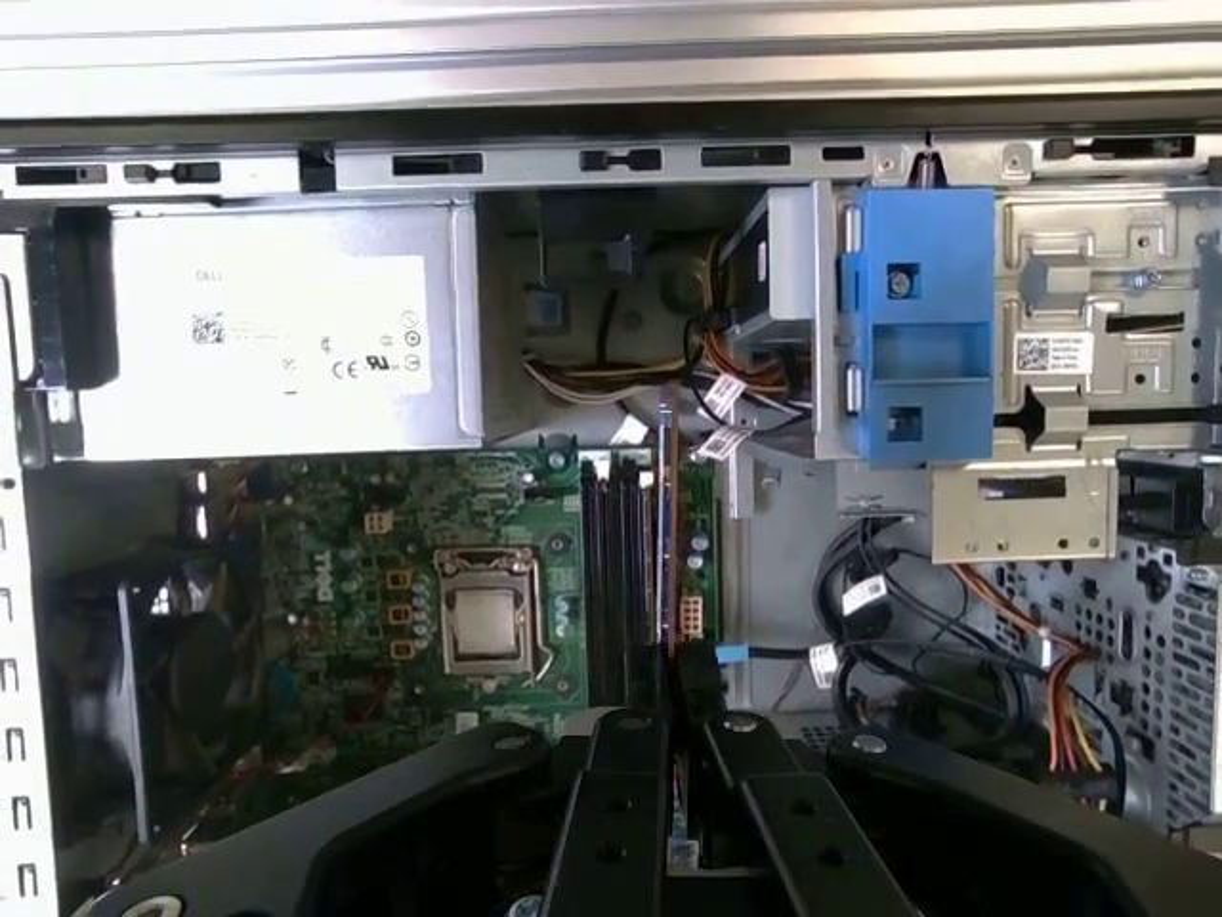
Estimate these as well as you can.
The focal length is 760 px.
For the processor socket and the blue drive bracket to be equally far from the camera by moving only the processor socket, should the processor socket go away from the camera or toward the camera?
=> Toward the camera
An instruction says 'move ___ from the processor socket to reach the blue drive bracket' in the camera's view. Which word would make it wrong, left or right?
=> Left
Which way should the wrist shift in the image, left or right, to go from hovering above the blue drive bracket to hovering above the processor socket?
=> Left
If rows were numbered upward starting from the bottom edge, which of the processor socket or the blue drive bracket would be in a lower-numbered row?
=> The processor socket
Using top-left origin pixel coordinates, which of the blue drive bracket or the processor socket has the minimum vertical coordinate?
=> The blue drive bracket
